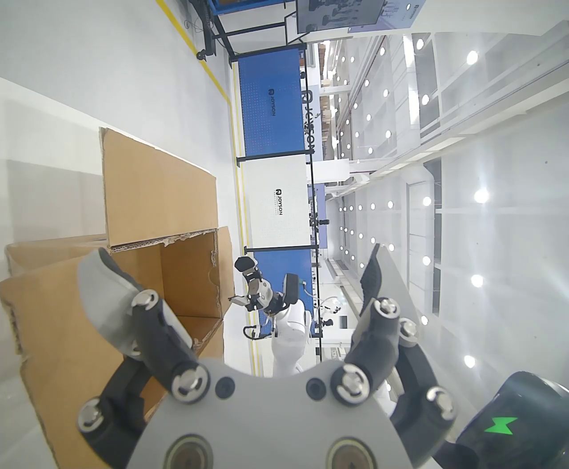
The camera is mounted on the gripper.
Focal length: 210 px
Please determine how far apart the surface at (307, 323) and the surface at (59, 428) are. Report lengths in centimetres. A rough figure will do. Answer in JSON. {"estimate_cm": 53}
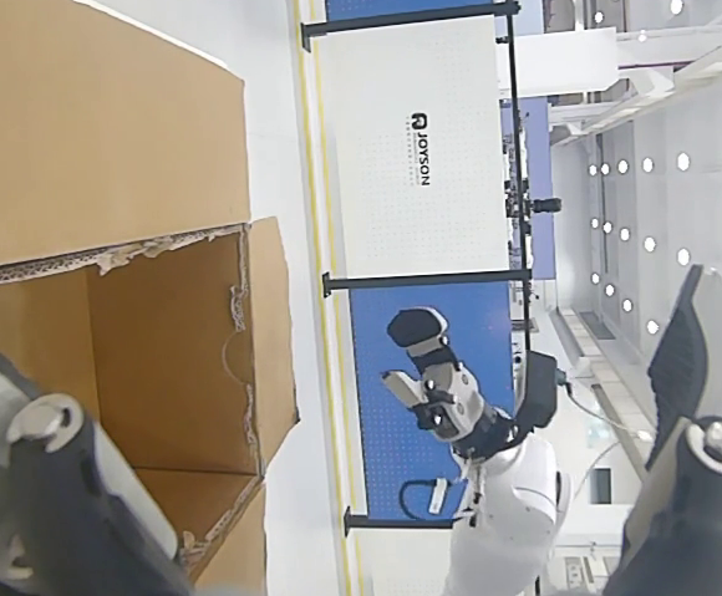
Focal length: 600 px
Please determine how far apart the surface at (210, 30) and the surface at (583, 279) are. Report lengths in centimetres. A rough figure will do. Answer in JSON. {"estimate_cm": 605}
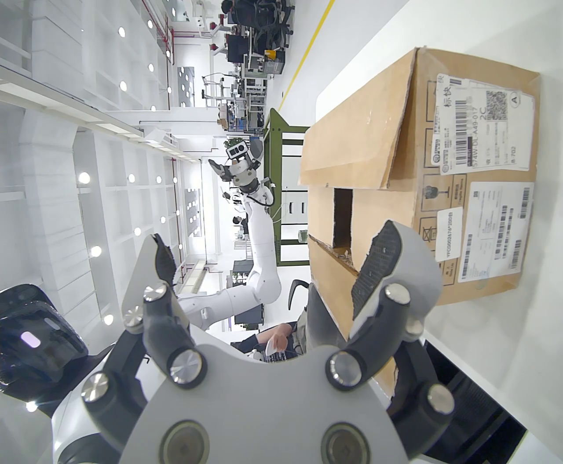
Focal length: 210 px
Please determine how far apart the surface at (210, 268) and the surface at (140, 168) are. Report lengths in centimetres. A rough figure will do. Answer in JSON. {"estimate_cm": 356}
